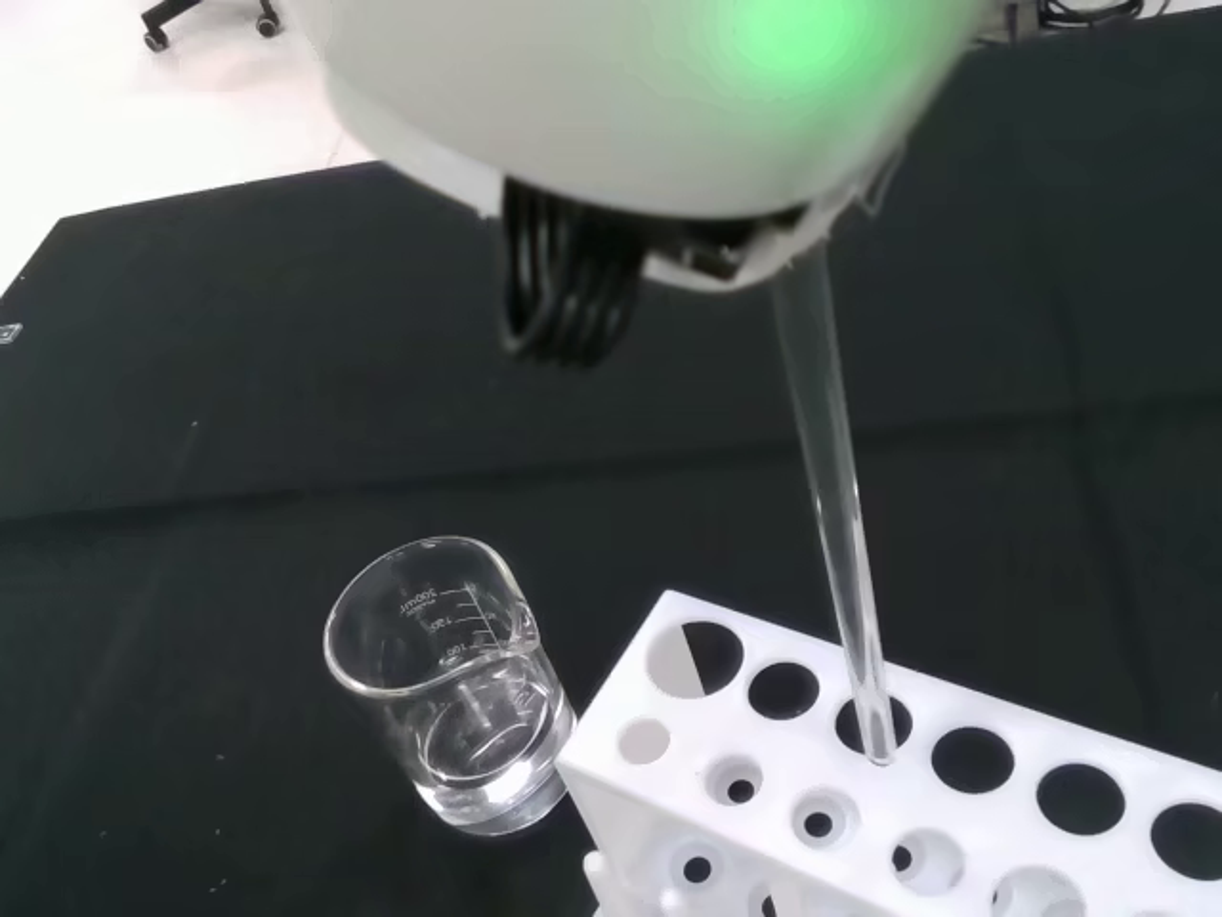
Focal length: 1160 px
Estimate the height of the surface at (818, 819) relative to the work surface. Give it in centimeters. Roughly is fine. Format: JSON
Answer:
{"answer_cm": 8}
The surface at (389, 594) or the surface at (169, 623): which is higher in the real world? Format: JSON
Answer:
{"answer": "surface at (389, 594)"}
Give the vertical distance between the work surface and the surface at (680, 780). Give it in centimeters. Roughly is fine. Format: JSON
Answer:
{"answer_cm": 9}
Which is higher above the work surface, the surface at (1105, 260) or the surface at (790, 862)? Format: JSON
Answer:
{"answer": "surface at (790, 862)"}
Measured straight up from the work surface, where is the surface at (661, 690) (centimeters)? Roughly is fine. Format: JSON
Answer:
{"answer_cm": 8}
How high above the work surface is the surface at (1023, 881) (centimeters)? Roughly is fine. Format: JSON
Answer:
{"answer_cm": 8}
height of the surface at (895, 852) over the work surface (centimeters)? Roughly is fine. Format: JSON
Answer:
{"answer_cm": 8}
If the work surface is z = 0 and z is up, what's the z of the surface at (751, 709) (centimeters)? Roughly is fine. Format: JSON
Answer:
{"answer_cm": 9}
